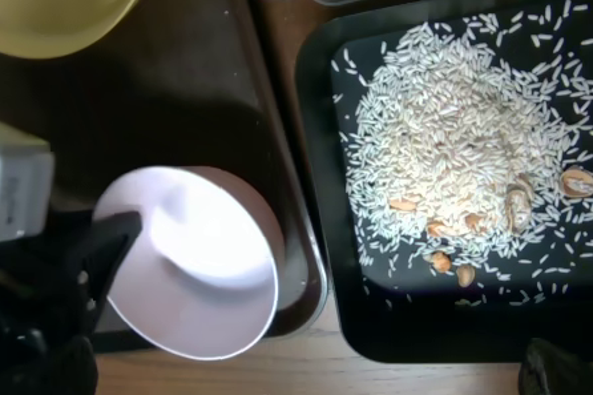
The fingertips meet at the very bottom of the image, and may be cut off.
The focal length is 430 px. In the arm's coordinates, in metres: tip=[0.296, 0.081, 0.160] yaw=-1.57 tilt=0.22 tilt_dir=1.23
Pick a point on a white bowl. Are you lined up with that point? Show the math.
White bowl: pixel (194, 289)
Spot straight below the gripper: (363, 178)
Gap right in the picture ~ -0.107 m
Gap up in the picture ~ -0.080 m
Picture right, in the arm's axes = (cos(yaw), sin(yaw)) = (cos(-1.57), sin(-1.57)) = (0.001, -1.000)
Picture up, in the arm's axes = (-sin(yaw), cos(yaw)) = (1.000, 0.001)
Move = gap right * picture right + gap up * picture up = -0.107 * (0.001, -1.000) + (-0.080) * (1.000, 0.001) = (-0.080, 0.107) m
Target = tip + move = (0.296, 0.081) + (-0.080, 0.107) = (0.216, 0.188) m
Length of the move = sqrt((-0.080)**2 + 0.107**2) = 0.134 m
Lined up (within 0.02 m)? 0.134 >= 0.02, so no
